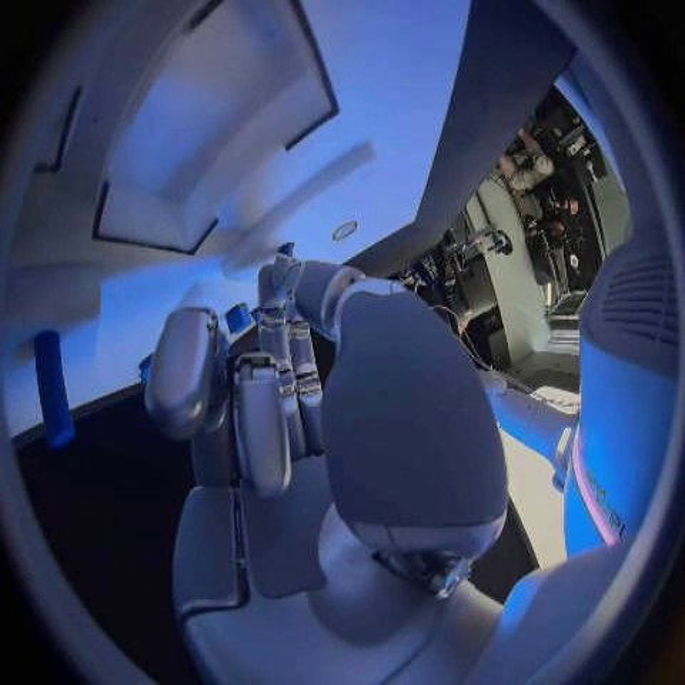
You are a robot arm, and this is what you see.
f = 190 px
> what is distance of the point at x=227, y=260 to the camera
0.106 m
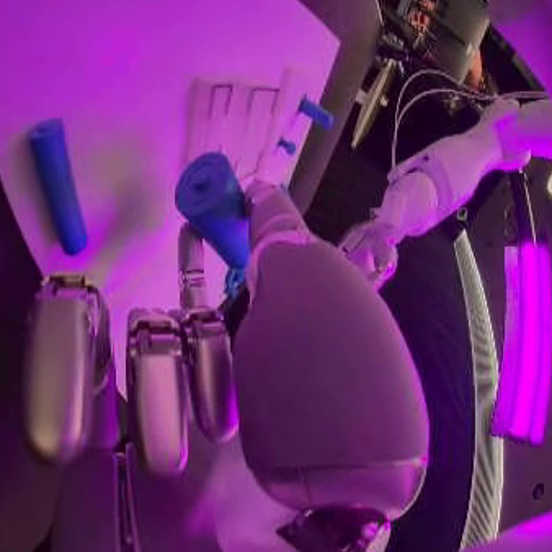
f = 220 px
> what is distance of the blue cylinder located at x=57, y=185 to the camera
0.054 m
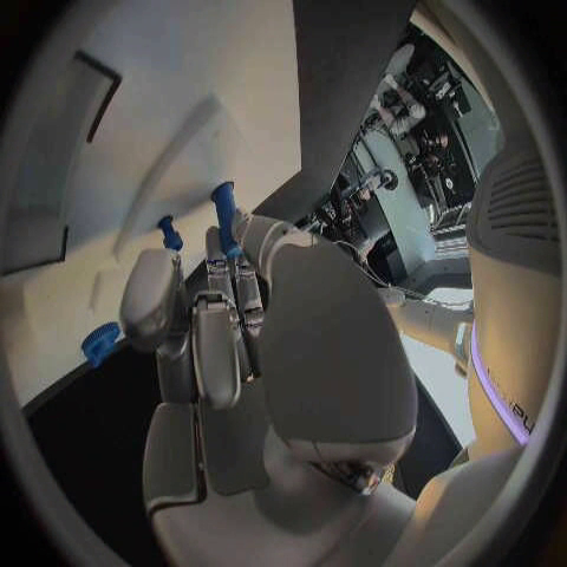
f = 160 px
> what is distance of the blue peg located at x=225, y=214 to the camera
0.115 m
